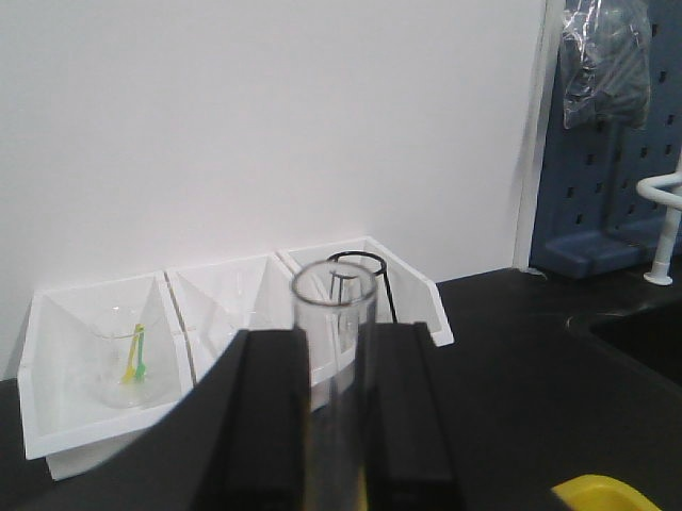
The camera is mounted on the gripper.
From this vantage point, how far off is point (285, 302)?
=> 0.715 m
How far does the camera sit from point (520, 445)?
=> 0.563 m
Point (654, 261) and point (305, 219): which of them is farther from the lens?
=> Point (654, 261)
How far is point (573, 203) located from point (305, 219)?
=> 0.518 m
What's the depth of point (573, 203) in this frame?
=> 0.967 m
